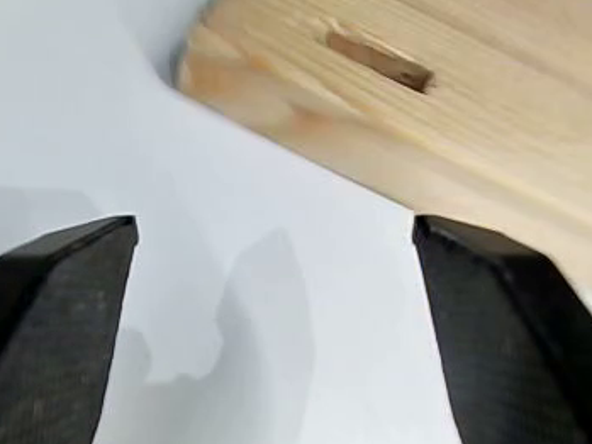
| the board located at (526, 104) / the point at (170, 121) distance | 113 mm |
| farther-by the point at (552, 4) vs the board located at (526, 104) | 38 mm |
| the point at (304, 111) range from camera | 150 mm |
| farther one between the point at (351, 97) and the point at (375, 436) | the point at (351, 97) |
| distance from camera to the point at (153, 46) | 163 mm |
| viewer distance to the point at (279, 353) | 129 mm |
